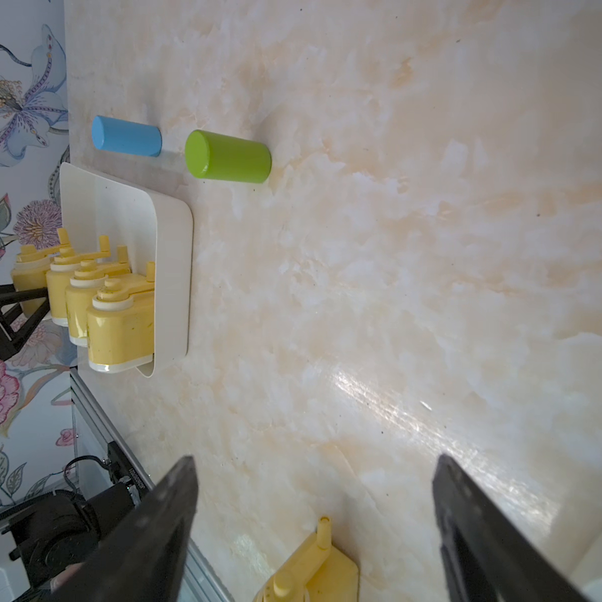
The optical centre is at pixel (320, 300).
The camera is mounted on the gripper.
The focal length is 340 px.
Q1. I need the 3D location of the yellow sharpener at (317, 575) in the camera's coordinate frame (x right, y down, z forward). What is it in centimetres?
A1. (0.2, 19.4, 24.4)

